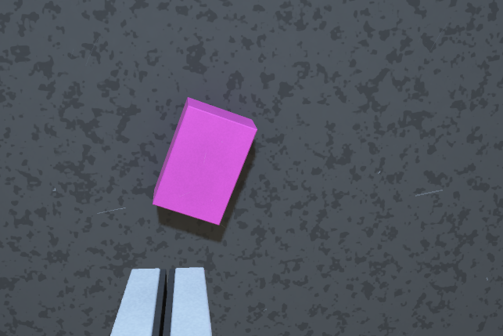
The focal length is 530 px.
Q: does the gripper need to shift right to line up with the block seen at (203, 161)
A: Yes.
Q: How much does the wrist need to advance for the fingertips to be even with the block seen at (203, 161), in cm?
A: 10 cm.
